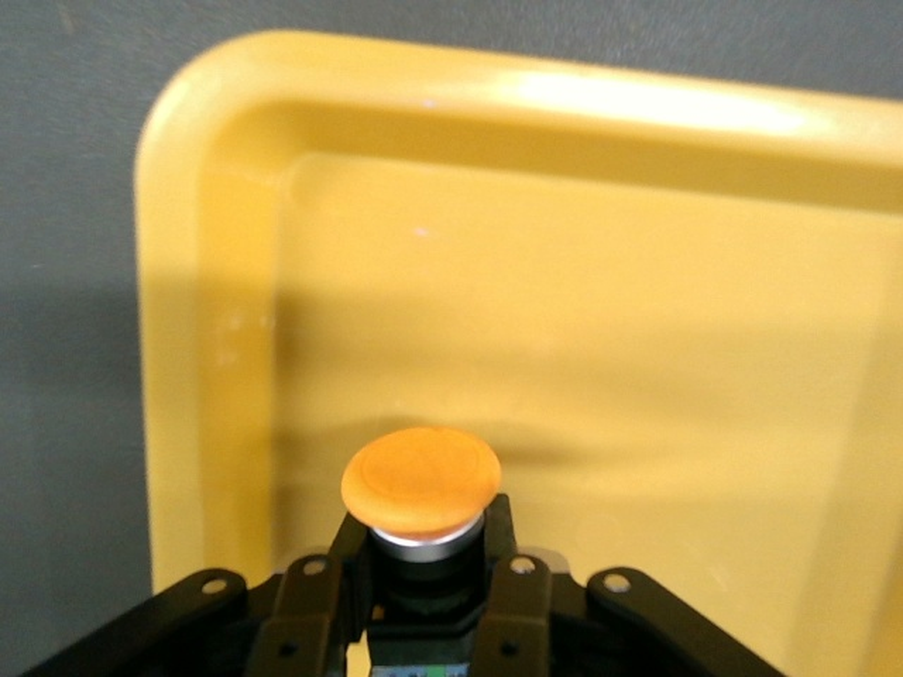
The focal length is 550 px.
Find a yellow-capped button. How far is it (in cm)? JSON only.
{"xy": [418, 483], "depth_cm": 12.8}
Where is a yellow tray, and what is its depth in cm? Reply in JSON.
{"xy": [628, 275], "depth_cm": 16.5}
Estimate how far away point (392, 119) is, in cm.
13.1
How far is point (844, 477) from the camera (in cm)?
18.5
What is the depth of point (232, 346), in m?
0.145
